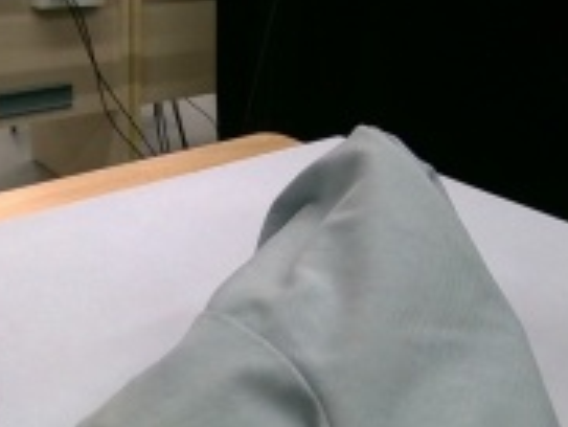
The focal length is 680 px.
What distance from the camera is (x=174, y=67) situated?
1754 mm

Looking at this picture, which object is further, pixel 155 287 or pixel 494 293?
pixel 155 287

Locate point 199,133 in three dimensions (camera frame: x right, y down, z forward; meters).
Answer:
(-0.280, -0.258, 2.226)

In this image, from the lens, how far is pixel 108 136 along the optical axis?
6.000 ft

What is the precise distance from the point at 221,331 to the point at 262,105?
3.832 ft

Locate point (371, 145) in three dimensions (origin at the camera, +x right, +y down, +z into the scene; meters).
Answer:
(0.034, -0.026, 0.275)

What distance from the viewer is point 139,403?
0.219 metres

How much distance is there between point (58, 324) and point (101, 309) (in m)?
0.030

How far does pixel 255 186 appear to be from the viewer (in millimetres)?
607

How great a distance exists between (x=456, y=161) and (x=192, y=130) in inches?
50.99

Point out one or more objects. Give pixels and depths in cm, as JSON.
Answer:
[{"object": "cloth", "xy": [343, 400], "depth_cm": 20.5}]

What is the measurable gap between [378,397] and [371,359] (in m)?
0.012

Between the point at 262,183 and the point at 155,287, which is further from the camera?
the point at 262,183

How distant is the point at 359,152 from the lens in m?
0.278

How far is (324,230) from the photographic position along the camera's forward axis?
0.850 feet

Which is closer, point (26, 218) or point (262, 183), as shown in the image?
point (26, 218)

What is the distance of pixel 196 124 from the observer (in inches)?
90.05

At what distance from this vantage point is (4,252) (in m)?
0.459
